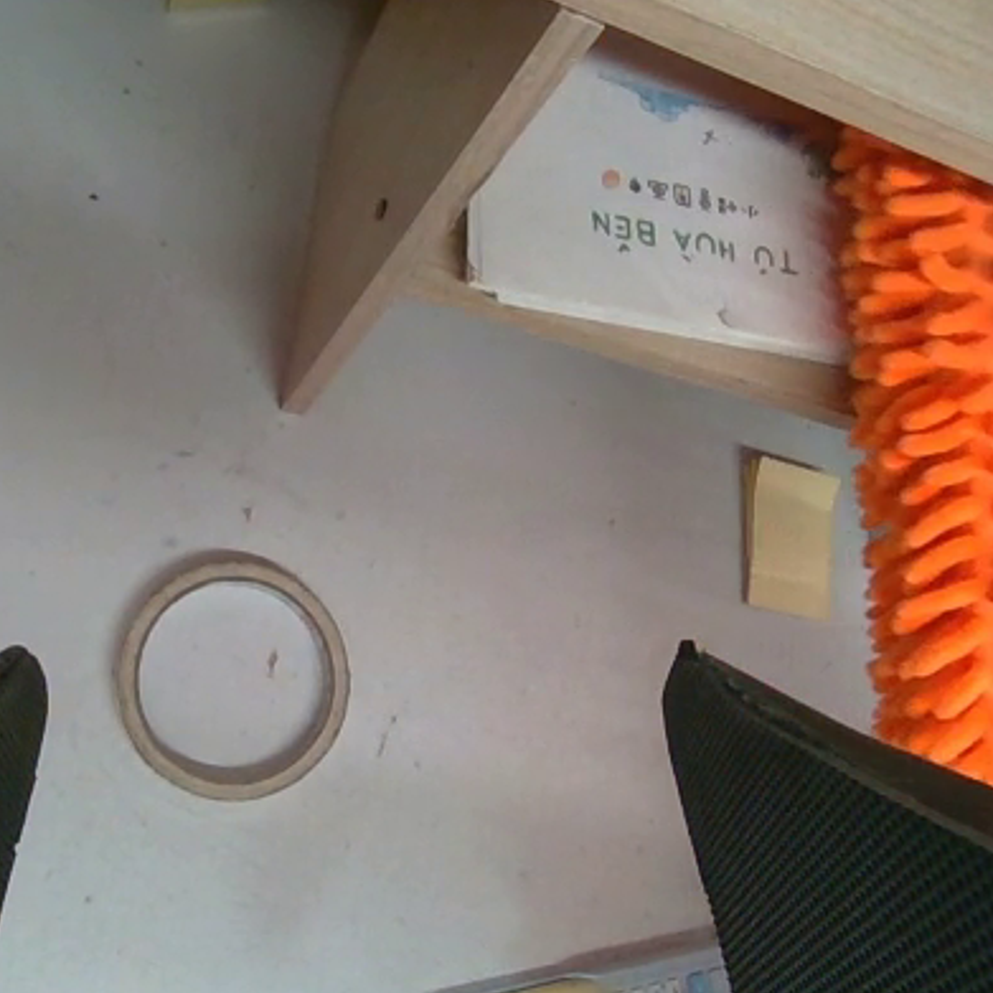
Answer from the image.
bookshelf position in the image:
402,171
